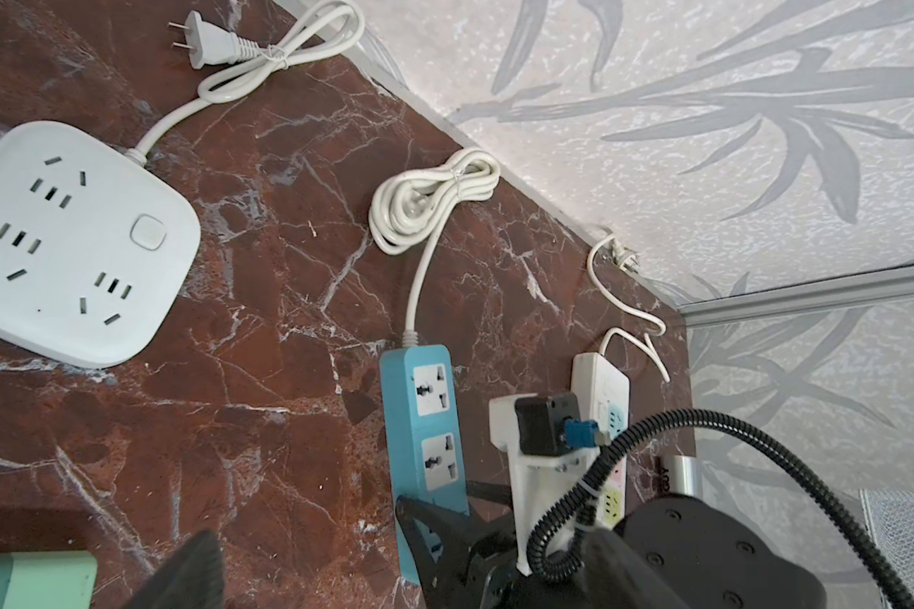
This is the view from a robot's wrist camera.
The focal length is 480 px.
A bar sliding in from the right side of the image would reach which one last, the blue power strip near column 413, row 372 or the white square socket block near column 61, row 243?
the white square socket block

To nudge the white square socket block near column 61, row 243 with the gripper, which way should the gripper head, right or left, from the camera's view?
left

For an observer way out past the blue power strip and the white square socket block near column 61, row 243, facing the camera, which would be the foreground object, the blue power strip or the white square socket block near column 61, row 243?
the blue power strip

To make 'the blue power strip is ___ the camera than the white square socket block near column 61, row 243' true, which would you put in the blank, farther from or closer to?
farther from

